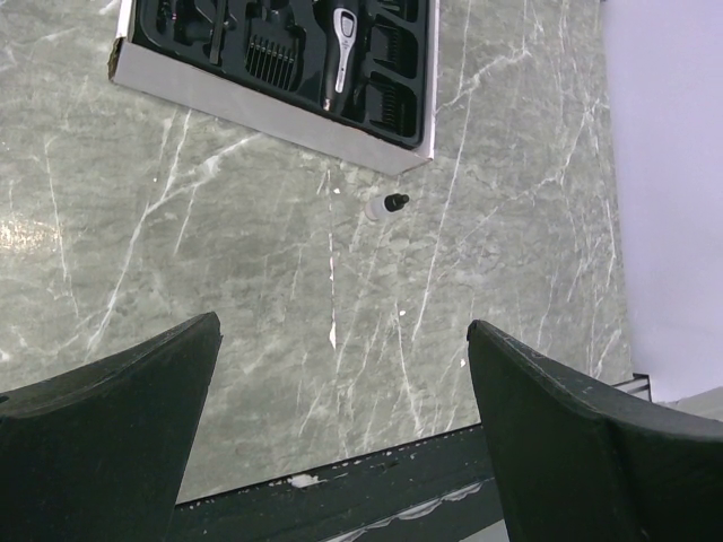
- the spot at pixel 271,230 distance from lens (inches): 15.3
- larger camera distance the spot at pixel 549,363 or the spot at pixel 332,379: spot at pixel 332,379
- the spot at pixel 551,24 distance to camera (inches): 27.4
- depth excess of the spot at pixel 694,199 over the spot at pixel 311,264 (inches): 12.2
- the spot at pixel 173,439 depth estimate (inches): 4.5
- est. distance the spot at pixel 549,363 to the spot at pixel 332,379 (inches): 12.9
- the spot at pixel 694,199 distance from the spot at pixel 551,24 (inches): 14.5
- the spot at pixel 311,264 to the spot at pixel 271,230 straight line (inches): 1.9
